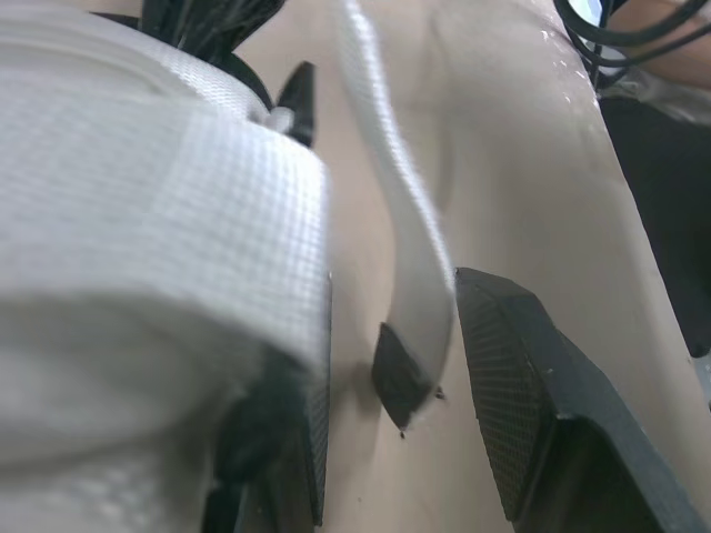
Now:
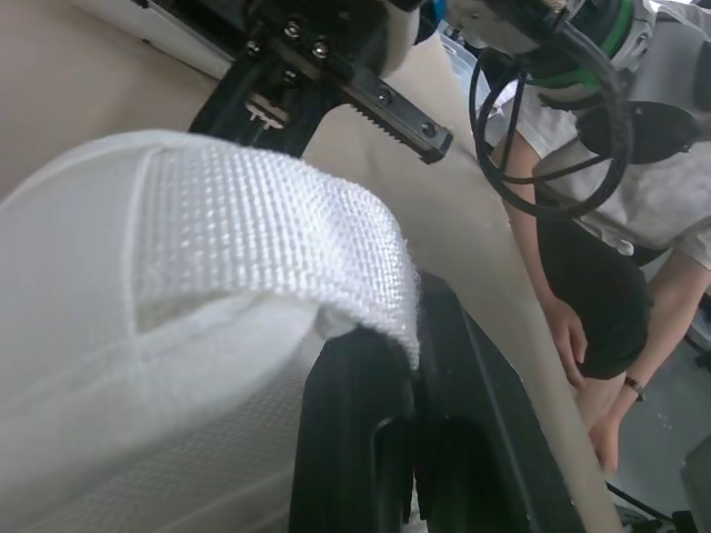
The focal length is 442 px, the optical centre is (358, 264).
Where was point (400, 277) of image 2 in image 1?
moved
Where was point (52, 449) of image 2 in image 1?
out of view
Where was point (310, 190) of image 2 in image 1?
moved
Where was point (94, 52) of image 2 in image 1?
out of view
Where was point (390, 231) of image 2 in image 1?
moved
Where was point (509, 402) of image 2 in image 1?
on the gripper
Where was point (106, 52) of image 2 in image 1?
out of view
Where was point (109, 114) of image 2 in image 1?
out of view
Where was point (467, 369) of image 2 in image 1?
on the gripper
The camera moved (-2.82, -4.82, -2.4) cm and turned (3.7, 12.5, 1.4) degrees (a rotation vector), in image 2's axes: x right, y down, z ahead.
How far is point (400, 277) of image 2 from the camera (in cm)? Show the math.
Same point in image 1: it moved, so can't triangulate
Depth: about 7.1 cm
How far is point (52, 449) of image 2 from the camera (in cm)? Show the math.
Same point in image 1: out of view, so can't triangulate
Depth: about 7.4 cm
